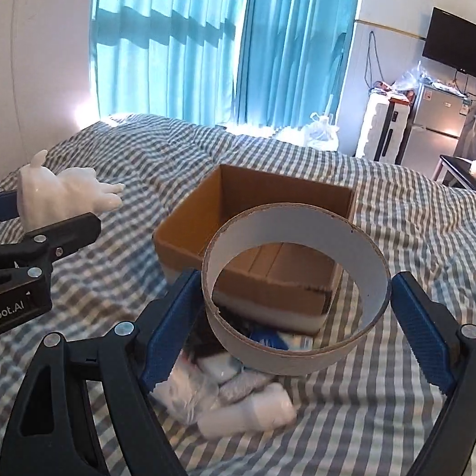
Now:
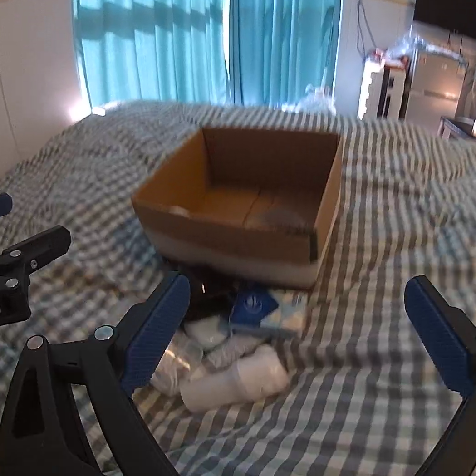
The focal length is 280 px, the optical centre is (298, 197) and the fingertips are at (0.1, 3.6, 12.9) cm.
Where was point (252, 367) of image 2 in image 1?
[264, 402]
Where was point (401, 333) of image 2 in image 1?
[396, 379]
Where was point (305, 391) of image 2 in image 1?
[311, 424]
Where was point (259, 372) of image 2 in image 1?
[271, 407]
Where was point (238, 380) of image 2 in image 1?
[251, 413]
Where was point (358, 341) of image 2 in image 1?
[358, 384]
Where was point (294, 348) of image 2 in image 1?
[300, 386]
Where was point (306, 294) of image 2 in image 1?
[311, 339]
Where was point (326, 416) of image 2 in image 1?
[331, 447]
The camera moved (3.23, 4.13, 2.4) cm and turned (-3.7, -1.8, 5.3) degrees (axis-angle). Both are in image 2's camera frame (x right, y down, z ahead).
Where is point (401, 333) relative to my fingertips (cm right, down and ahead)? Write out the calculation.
In image 1: (396, 379)
Lens distortion: too large to triangulate
Depth ≈ 21.2 cm
Right of the camera ≈ 9.0 cm
Down from the camera ≈ 11.9 cm
Offset = (right, down, depth) - fingertips = (9.0, 11.9, 21.2) - (0.1, 3.6, 12.9) = (8.9, 8.3, 8.3) cm
If I closed now, would that point be between the fingertips? no
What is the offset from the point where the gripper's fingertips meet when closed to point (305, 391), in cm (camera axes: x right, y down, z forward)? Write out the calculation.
In image 1: (311, 424)
Lens distortion: too large to triangulate
Depth ≈ 19.1 cm
Right of the camera ≈ 0.6 cm
Down from the camera ≈ 16.0 cm
Offset = (right, down, depth) - fingertips = (0.6, 16.0, 19.1) - (0.1, 3.6, 12.9) = (0.5, 12.4, 6.2) cm
If I closed now, would that point be between the fingertips? no
